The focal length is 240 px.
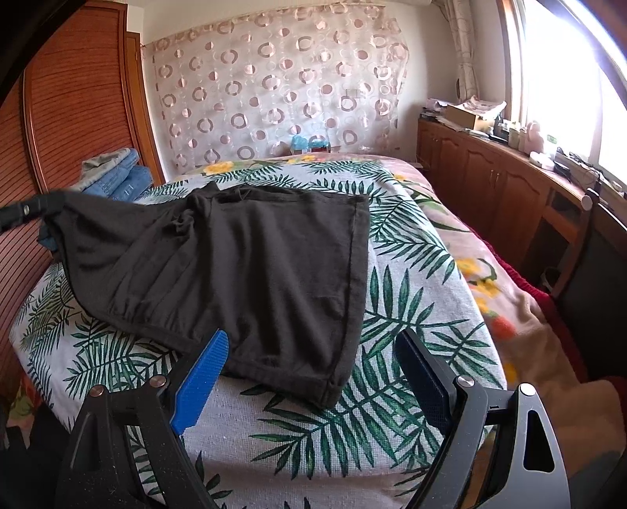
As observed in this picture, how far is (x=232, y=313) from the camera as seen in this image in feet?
0.540

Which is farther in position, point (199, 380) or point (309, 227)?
point (309, 227)

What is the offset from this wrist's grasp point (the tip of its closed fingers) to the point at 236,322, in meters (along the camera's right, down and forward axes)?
(-0.051, -0.003, 0.031)

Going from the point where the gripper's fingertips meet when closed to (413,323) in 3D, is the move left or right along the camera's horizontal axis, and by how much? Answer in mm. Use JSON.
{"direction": "right", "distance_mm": 66}

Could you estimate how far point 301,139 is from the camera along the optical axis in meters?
1.820

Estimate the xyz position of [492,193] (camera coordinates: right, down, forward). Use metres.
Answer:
(1.000, -0.431, 1.047)

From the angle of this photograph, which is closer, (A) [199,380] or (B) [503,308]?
(A) [199,380]

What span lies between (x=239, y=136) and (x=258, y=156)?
0.248m

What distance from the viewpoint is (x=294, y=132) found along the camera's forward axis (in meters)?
1.829

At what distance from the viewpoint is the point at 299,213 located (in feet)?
0.880

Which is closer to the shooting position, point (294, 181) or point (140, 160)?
point (294, 181)

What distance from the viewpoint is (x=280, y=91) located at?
159.3cm

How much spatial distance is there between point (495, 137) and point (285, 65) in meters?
1.605

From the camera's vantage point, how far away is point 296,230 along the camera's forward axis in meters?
0.240

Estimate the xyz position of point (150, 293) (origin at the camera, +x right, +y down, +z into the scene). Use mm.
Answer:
(-138, 19, 182)

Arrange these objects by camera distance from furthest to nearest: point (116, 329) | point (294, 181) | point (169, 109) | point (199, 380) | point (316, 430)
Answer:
point (169, 109), point (294, 181), point (116, 329), point (316, 430), point (199, 380)

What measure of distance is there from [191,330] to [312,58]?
6.927ft

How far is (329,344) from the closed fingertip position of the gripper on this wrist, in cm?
1.6

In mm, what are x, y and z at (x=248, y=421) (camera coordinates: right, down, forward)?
(-33, 80, 112)

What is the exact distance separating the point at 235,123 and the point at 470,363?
220.7 cm

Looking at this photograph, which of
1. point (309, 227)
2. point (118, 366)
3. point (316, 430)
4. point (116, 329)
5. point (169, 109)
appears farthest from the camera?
point (169, 109)

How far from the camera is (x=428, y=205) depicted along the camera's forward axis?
78.6 cm

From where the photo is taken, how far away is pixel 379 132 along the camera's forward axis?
1.773m

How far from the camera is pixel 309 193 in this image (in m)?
0.305

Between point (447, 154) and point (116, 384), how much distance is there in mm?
1917

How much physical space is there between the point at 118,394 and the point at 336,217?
0.242 meters

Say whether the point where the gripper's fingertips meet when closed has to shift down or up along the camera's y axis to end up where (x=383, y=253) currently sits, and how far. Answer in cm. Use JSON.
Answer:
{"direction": "up", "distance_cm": 5.3}
